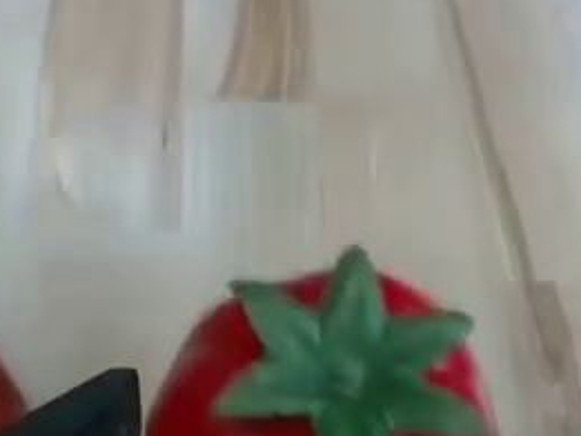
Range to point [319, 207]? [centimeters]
21.6 centimeters
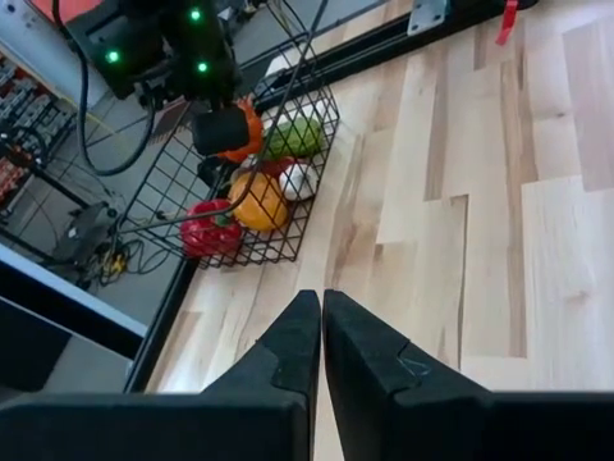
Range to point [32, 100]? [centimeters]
549.5 centimeters
